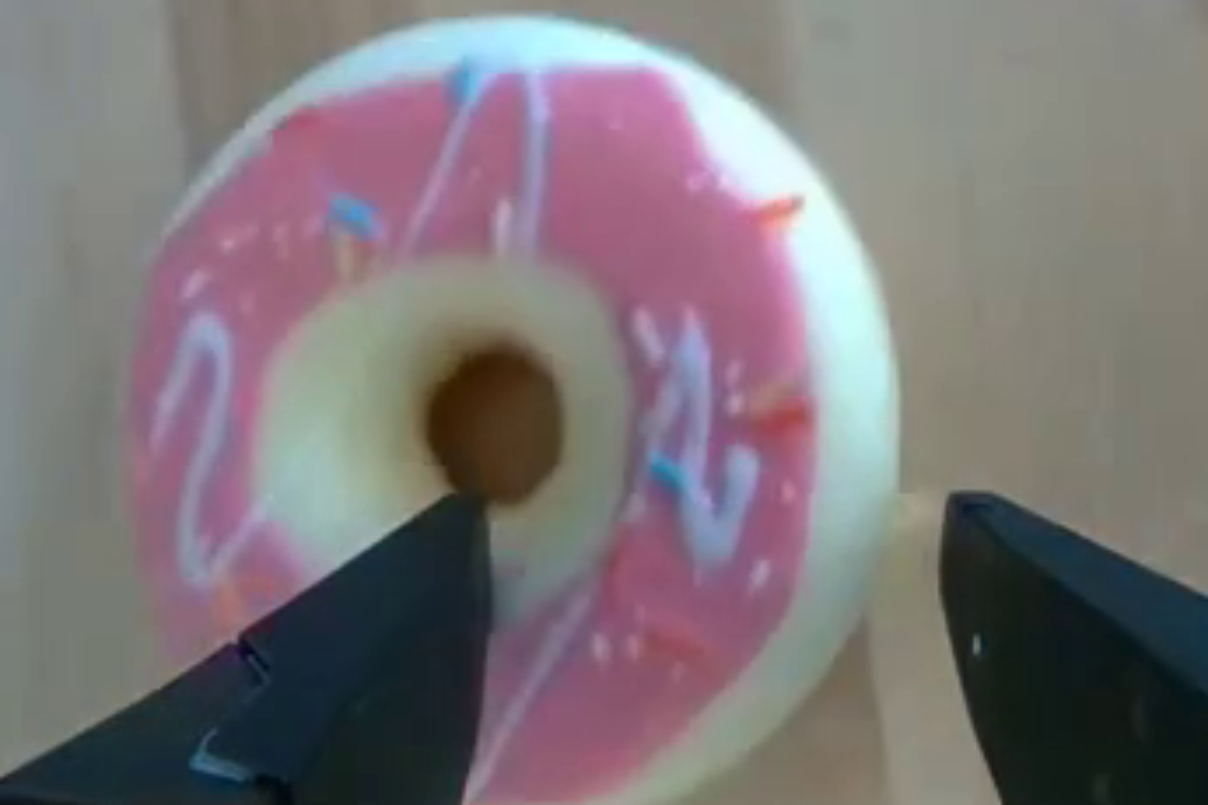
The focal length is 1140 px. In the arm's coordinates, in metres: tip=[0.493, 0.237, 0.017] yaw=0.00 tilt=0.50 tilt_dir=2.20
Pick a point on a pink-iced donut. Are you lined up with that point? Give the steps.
Pink-iced donut: pixel (674, 299)
Spot straight below the gripper: (742, 563)
Offset right in the image ≈ -0.004 m
Offset up in the image ≈ 0.024 m
Image right, in the arm's axes = (cos(yaw), sin(yaw)) = (cos(0.00), sin(0.00)) = (1.000, 0.000)
Image up, in the arm's axes = (-sin(yaw), cos(yaw)) = (0.000, 1.000)
Move = offset right × image right + offset up × image up = -0.004 × (1.000, 0.000) + 0.024 × (0.000, 1.000) = (-0.004, 0.024) m
New position = tip + move = (0.493, 0.237) + (-0.004, 0.024) = (0.489, 0.261) m
Distance to move = √((-0.004)² + 0.024²) = 0.024 m
Lined up (within 0.02 m)? 0.024 ≥ 0.02, so no
